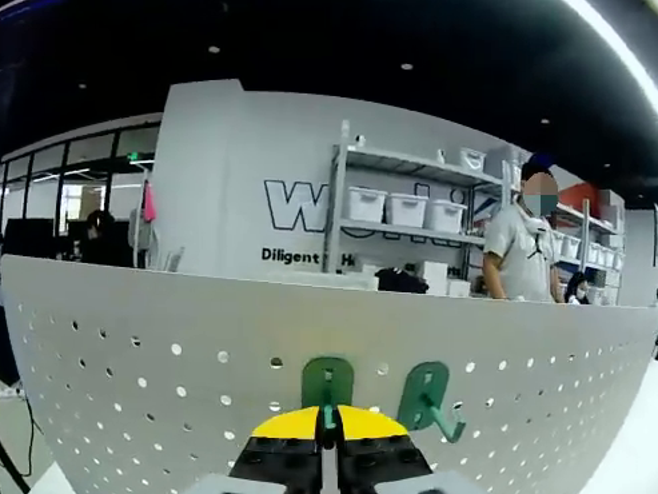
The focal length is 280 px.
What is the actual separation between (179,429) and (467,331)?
17.0cm

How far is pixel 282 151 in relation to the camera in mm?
2561

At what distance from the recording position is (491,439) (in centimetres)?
13.6

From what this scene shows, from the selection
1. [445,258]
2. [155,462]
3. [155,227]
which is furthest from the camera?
[445,258]

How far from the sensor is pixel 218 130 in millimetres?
2421

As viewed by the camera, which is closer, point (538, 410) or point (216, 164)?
point (538, 410)

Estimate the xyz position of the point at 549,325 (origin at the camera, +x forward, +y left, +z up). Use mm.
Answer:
(133, -139, -45)

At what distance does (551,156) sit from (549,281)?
2653mm

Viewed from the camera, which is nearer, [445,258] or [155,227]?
[155,227]

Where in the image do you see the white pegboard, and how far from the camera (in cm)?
[162, 374], 11.9 cm

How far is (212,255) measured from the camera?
8.111 ft

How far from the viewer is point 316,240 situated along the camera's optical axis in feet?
8.797

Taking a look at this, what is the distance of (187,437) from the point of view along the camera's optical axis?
4.79 inches

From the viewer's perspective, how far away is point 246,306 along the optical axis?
120 mm

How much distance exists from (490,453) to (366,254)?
2.613m

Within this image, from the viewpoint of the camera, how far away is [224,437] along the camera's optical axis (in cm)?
12.3

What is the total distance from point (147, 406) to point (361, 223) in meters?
2.009

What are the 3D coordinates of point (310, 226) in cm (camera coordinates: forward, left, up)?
(266.1, 17.6, 19.6)
